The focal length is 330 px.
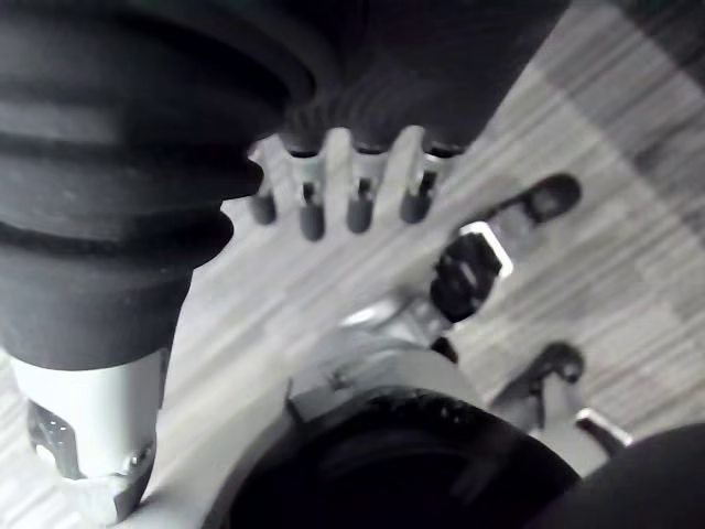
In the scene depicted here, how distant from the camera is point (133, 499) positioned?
0.524ft

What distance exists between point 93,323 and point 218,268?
1.768ft

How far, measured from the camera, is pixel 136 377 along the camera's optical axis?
11.2 cm

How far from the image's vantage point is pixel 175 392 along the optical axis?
624 millimetres

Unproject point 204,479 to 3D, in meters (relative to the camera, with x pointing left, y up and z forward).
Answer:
(0.068, -0.099, 0.160)

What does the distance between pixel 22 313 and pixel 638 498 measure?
0.158 metres

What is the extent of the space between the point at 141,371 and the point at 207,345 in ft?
1.762

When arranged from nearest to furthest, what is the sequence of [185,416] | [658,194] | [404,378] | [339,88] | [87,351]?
[339,88]
[87,351]
[404,378]
[658,194]
[185,416]

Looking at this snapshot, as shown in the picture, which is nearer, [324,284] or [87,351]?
[87,351]

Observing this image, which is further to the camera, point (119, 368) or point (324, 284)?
point (324, 284)

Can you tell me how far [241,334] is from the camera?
23.41 inches

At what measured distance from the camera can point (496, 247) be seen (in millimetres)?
498

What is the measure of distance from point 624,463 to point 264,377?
55.8 cm

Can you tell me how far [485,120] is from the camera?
0.332 ft

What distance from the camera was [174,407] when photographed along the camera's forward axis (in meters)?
0.625

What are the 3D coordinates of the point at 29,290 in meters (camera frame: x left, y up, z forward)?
(0.075, -0.003, 0.078)

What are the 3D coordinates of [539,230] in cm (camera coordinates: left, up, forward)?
(-28.9, 6.8, 49.3)

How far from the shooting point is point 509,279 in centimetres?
50.5

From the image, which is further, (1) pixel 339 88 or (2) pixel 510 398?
(2) pixel 510 398

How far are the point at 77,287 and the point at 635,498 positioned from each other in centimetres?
13.4

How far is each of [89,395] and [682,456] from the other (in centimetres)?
17.4

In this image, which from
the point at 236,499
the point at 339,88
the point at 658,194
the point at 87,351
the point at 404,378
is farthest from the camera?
the point at 658,194

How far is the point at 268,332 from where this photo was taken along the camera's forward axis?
585 mm
